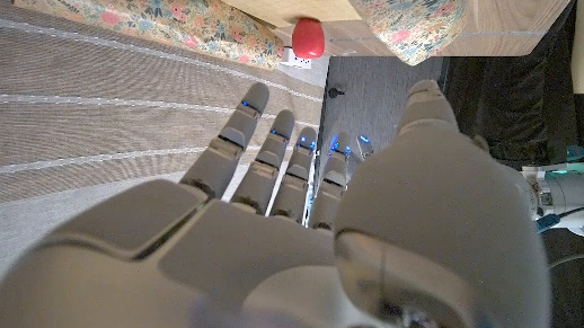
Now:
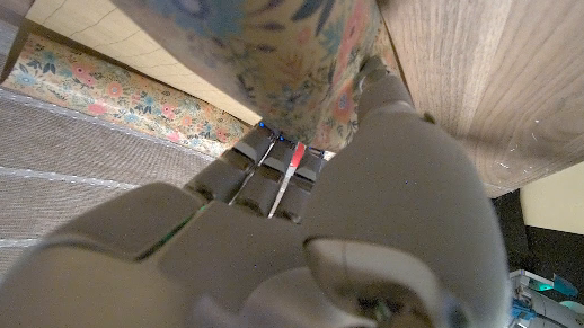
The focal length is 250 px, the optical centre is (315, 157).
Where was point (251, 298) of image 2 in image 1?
moved
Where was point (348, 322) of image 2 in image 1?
moved
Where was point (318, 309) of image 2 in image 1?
moved
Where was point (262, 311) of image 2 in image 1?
moved
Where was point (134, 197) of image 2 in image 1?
on the gripper
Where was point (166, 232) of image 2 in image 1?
on the gripper
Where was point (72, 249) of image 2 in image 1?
on the gripper
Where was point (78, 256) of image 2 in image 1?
on the gripper
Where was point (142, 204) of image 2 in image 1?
on the gripper
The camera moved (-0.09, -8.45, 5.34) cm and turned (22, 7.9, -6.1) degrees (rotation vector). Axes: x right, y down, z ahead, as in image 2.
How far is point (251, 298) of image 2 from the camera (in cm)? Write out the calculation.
Same point in image 1: it moved, so can't triangulate
Depth: about 5.5 cm
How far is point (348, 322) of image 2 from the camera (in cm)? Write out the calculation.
Same point in image 1: it moved, so can't triangulate
Depth: about 5.3 cm
